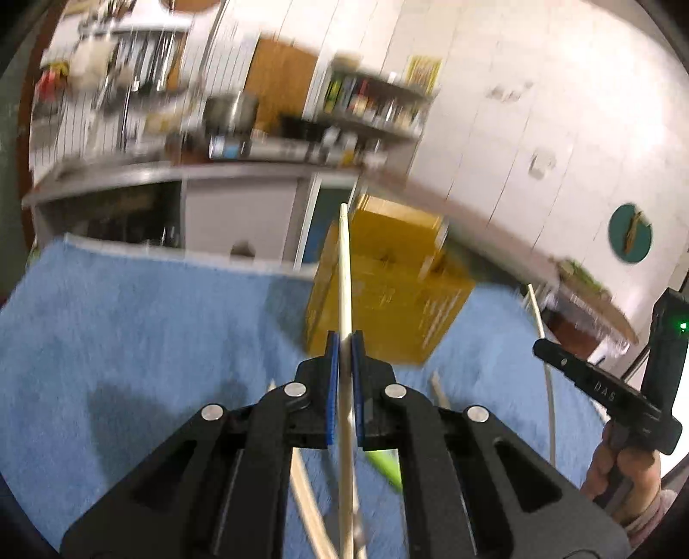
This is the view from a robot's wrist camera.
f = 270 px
For my depth test, please say which of point <280, 55> and the green handle @ <383, 467> is the farther object. Tell me briefly.
The more distant is point <280, 55>.
How far does the camera sit from the yellow slotted utensil caddy @ <388, 297>? Tell me briefly.
The depth is 9.6 inches.
Quick check: how far is the blue towel @ <151, 327> from the yellow slotted utensil caddy @ <388, 297>? Tell me briefly.
10.1 inches or so.
How far would I have to move to get from point <280, 55> to the green handle @ <383, 467> in a straight line? Tell me briefly.
Somewhere around 68.9 inches.
Does point <482, 163> or point <270, 381> sit farther from the camera? Tell me briefly.
Farther: point <482, 163>
What is the distance between the camera and the blue towel @ <151, 327>? Tell me briefly.
Estimated at 9.2 inches.
Compute the depth of point <239, 78> in camera coordinates. Tell me briefly.
Around 42.3 inches.
Can you tell me whether point <479, 197> or point <209, 239> is closer to the camera? Tell me briefly.
Point <209, 239>, I think.
